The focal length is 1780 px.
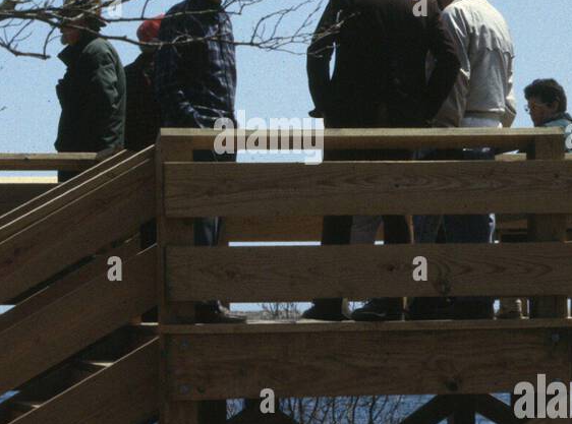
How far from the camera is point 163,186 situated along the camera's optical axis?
9.01 metres

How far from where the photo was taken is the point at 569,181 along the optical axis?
9.36 meters

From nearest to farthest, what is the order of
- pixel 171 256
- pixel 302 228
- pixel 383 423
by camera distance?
pixel 171 256, pixel 302 228, pixel 383 423

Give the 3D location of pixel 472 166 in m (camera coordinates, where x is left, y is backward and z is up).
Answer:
(-0.97, -9.23, 0.24)

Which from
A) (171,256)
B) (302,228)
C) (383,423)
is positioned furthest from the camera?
(383,423)

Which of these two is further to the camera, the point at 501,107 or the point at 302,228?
the point at 302,228

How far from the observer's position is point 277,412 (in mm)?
11341

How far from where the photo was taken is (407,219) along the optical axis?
941 cm

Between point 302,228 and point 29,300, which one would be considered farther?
point 302,228

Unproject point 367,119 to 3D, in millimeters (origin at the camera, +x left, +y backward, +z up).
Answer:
(-436, -9467, 493)

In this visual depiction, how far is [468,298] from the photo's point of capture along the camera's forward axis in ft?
31.8

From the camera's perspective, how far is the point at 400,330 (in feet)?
30.9

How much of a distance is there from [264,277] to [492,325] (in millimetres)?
1329

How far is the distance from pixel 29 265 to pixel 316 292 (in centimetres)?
148

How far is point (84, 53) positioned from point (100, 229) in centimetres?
177

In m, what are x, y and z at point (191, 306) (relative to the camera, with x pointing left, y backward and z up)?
(0.49, -9.18, -0.49)

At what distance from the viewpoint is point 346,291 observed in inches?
362

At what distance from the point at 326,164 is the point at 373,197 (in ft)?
1.01

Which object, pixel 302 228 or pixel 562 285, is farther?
pixel 302 228

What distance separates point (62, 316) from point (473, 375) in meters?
2.20

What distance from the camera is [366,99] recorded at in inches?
371

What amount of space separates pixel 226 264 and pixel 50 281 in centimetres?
209

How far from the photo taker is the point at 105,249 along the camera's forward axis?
367 inches
